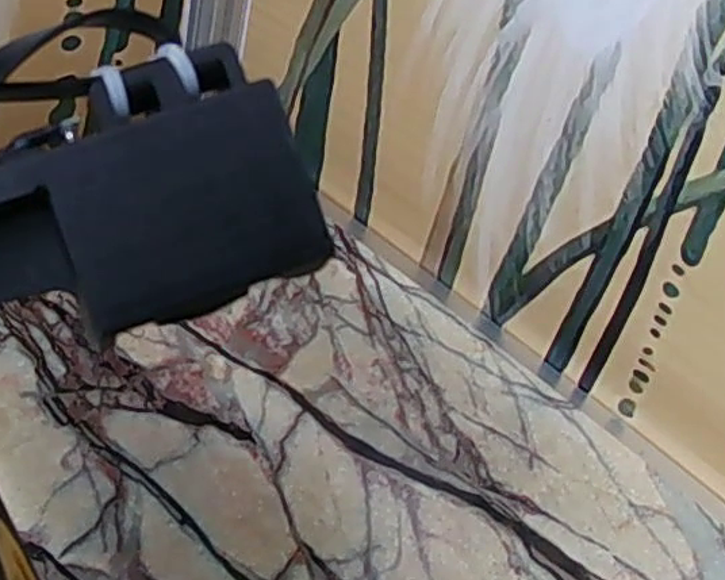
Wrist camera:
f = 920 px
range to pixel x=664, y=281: 505 mm
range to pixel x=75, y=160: 132 mm
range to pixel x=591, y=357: 555 mm
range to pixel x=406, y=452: 472 mm
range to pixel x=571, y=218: 535 mm
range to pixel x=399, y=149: 608 mm
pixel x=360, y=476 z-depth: 452 mm
